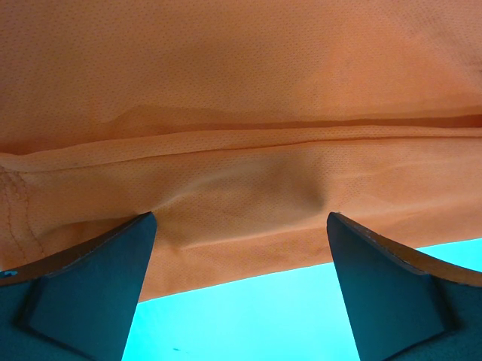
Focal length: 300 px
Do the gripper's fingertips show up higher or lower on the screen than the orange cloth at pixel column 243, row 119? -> lower
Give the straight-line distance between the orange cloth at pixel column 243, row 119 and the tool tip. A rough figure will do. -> 2 inches
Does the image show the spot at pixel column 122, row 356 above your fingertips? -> no
